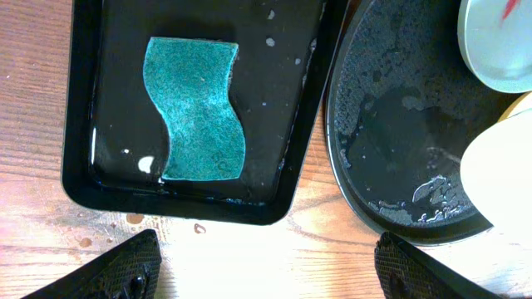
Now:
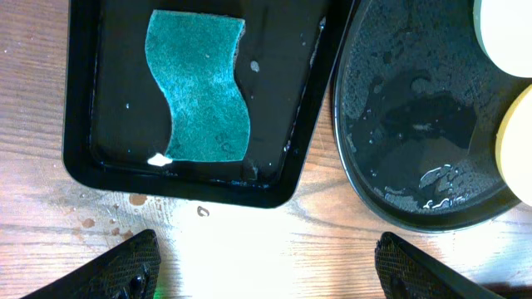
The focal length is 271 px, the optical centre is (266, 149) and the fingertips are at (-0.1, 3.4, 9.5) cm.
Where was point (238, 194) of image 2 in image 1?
[235, 211]
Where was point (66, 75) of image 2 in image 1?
[66, 98]
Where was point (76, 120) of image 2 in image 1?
[75, 142]
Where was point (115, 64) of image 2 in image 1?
[114, 87]
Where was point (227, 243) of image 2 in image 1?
[224, 260]
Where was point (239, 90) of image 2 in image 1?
[234, 110]
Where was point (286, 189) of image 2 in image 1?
[281, 205]
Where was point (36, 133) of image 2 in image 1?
[35, 154]
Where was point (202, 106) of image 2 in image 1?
[198, 127]
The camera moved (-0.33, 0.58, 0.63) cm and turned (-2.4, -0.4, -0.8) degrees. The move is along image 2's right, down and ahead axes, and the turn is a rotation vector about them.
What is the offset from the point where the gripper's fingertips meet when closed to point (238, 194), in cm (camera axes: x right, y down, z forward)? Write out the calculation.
Same point in image 1: (235, 211)
Lens distortion: small
With the camera's turn undone = (235, 211) rotated by (2.4, 0.4, 0.8) degrees = (236, 199)
Shift in y = 199 - 194 = 5 px, too small to triangulate
Estimated depth ~ 26.2 cm
Right of the camera = (x - centre x) * depth / focal length = (238 - 266) * 26.2 / 271 = -2.7 cm
Down from the camera = (y - centre y) * depth / focal length = (194 - 149) * 26.2 / 271 = 4.4 cm
Offset = (right, down, depth) - fingertips = (-2.7, 4.4, 26.2) - (-0.1, 3.4, 9.5) = (-2.6, 1.0, 16.7) cm
Is that point where the fingertips would close? no
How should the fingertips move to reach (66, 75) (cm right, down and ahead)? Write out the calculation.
Same point in image 1: (66, 98)
Lens distortion: small
With the camera's turn undone = (66, 98) rotated by (2.4, 0.4, 0.8) degrees = (68, 84)
Shift in y = 84 - 75 = 9 px, too small to triangulate
Estimated depth ~ 18.2 cm
Right of the camera ~ -13.7 cm
Down from the camera ~ -5.1 cm
Offset = (right, down, depth) - fingertips = (-13.7, -5.1, 18.2) - (-0.1, 3.4, 9.5) = (-13.6, -8.5, 8.7) cm
Is that point where the fingertips would close? no
